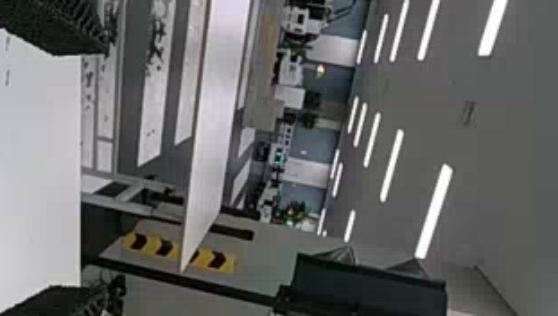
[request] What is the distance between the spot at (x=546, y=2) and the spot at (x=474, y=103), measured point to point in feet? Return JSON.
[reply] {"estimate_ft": 3.7}
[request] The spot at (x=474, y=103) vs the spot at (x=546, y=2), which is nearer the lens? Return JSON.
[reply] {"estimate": "spot at (x=546, y=2)"}
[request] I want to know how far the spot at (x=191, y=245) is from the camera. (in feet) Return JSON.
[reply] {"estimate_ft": 4.8}
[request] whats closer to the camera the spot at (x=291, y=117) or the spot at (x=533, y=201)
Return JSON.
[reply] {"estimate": "spot at (x=533, y=201)"}
